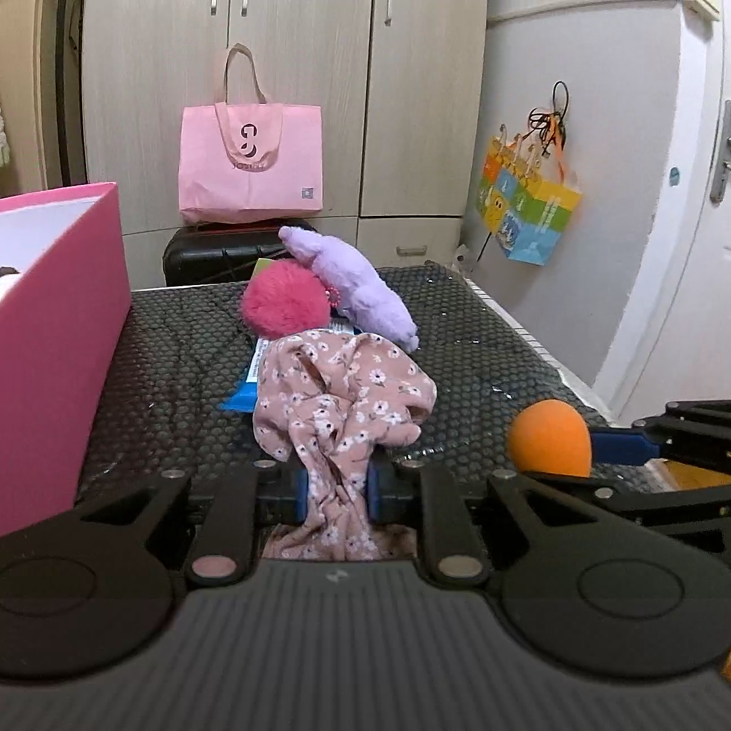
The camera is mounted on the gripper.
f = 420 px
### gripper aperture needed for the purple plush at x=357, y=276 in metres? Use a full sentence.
Width-wise, the purple plush at x=357, y=276 comes in at 0.034 m.

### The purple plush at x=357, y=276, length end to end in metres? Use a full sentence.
The length of the purple plush at x=357, y=276 is about 0.112 m.

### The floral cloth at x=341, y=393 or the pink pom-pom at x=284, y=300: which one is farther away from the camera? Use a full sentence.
Checking the floral cloth at x=341, y=393 against the pink pom-pom at x=284, y=300, the farther from the camera turns out to be the pink pom-pom.

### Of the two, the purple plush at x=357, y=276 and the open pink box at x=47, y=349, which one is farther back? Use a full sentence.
Looking at the purple plush at x=357, y=276 and the open pink box at x=47, y=349, the one further back is the purple plush.

